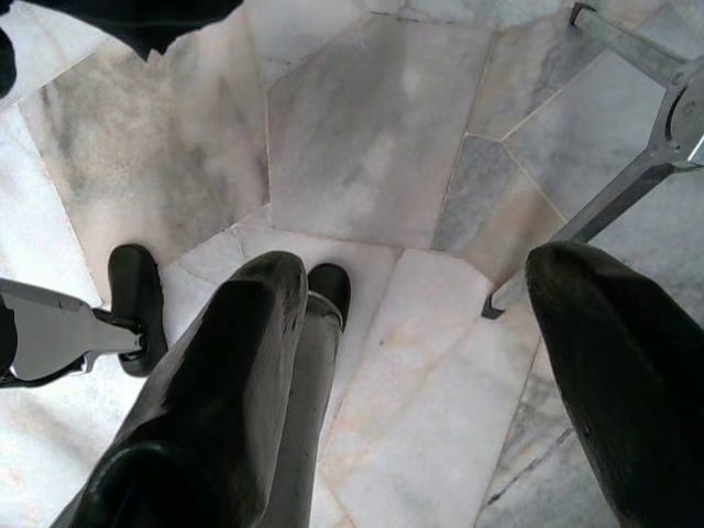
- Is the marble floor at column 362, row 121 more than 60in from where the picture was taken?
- no
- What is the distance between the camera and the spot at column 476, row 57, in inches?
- 24.1in
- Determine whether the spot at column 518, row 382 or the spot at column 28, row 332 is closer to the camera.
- the spot at column 28, row 332
